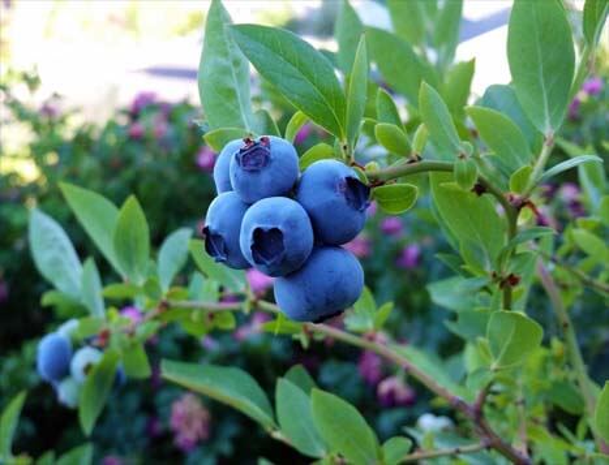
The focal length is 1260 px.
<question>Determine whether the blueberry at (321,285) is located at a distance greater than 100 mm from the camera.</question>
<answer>yes</answer>
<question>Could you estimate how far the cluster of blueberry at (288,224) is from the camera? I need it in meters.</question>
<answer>I'd estimate 0.220 m.</answer>
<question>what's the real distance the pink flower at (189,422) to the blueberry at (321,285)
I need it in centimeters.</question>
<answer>It's about 56.4 cm.</answer>
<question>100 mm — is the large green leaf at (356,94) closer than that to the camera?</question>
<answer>no</answer>
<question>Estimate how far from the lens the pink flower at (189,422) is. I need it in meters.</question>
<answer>It's 0.778 m away.</answer>
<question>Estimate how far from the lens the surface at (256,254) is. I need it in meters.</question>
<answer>The camera is 0.224 m from the surface at (256,254).</answer>
